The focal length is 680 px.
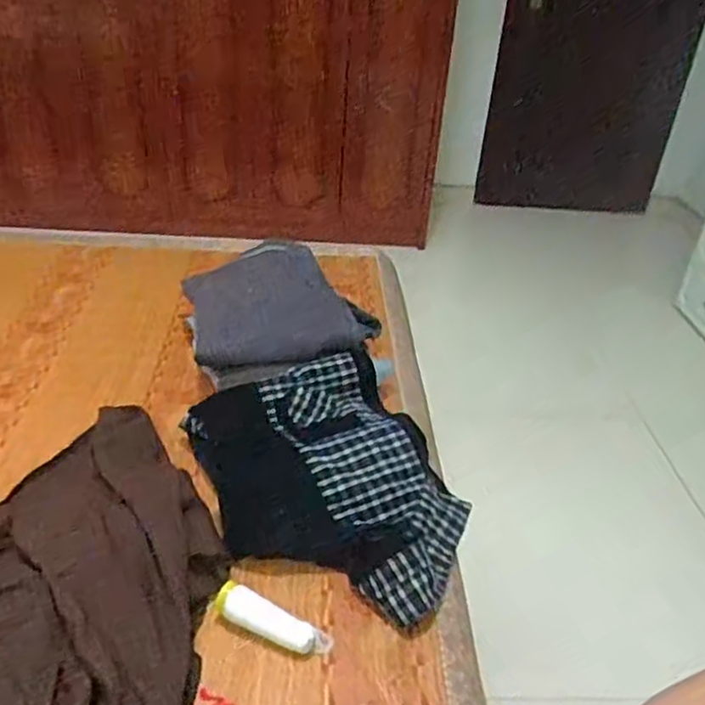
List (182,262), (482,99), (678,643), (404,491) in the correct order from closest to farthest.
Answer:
(404,491) → (678,643) → (182,262) → (482,99)

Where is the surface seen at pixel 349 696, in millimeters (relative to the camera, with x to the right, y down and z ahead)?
(-3, 367, 723)

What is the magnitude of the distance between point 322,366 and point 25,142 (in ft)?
5.480

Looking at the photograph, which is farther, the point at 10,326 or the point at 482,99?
the point at 482,99

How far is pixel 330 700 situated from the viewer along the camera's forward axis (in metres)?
0.720

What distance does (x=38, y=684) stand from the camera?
62.0cm

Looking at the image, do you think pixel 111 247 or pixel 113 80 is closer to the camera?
pixel 111 247

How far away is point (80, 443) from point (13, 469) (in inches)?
3.74

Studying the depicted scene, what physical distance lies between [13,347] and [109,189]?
1099mm

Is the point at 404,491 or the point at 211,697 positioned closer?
the point at 211,697

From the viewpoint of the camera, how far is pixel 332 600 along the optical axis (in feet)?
2.700

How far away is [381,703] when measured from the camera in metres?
0.717

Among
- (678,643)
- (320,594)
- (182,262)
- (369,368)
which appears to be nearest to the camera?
(320,594)

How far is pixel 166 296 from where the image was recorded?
135.2 cm

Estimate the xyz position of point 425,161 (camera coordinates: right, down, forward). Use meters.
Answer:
(0.235, -0.610, 2.170)

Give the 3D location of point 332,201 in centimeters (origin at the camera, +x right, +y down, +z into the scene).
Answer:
(-6.8, -51.0, 229.6)

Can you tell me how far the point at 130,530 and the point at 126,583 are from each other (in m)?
0.074

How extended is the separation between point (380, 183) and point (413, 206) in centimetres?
13.7

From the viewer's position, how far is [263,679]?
73.2cm

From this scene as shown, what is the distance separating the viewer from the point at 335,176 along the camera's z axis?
2.237 metres

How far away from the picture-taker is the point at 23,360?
118.5cm

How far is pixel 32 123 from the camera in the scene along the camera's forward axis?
2145 mm

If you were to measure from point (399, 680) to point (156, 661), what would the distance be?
260 mm
